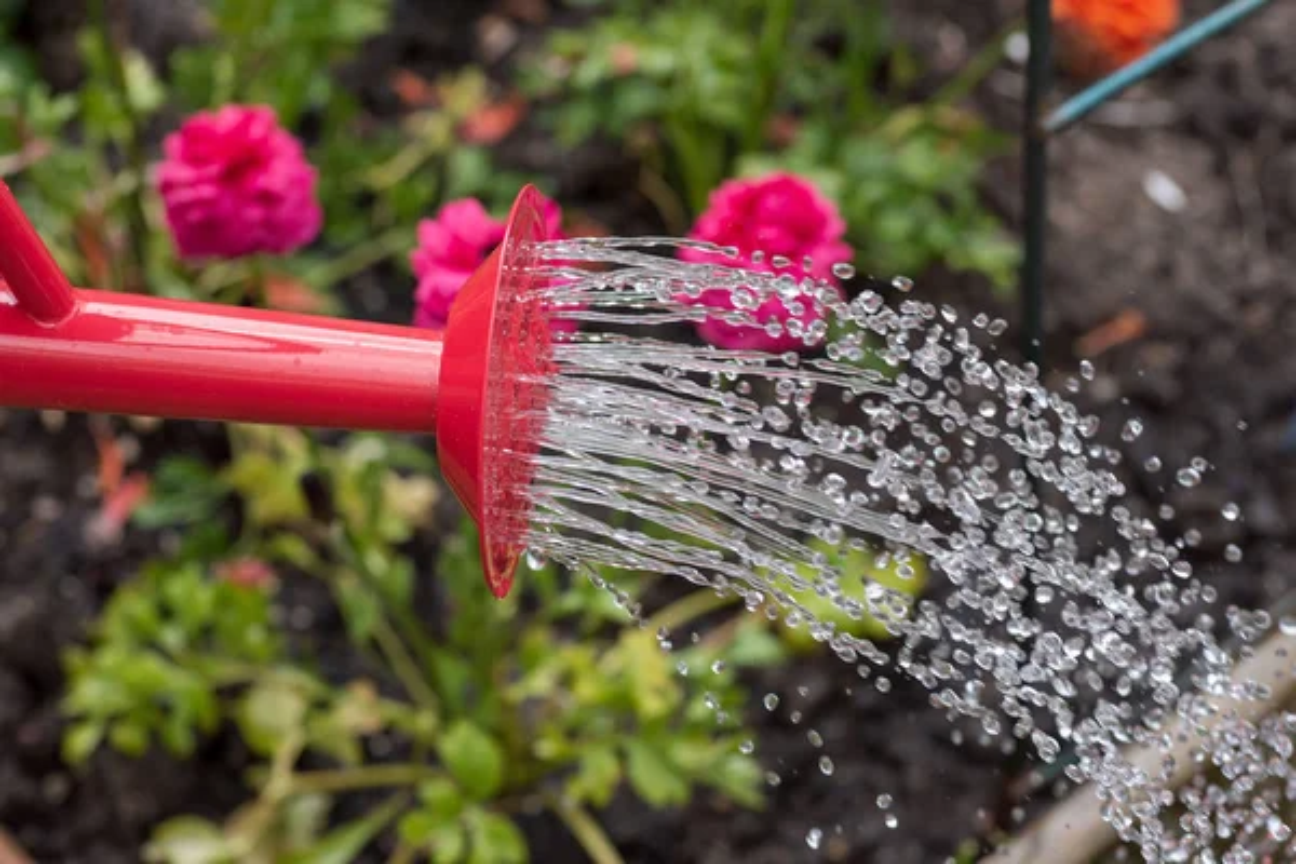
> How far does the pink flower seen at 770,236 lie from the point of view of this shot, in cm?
68.7
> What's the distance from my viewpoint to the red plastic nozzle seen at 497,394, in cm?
56.5
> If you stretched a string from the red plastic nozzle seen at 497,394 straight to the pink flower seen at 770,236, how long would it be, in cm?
15.0
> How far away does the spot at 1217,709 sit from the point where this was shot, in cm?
71.2
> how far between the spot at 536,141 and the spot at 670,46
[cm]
12.8
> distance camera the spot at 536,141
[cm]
102.8
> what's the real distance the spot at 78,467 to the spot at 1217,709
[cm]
46.7
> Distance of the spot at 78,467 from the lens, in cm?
93.3
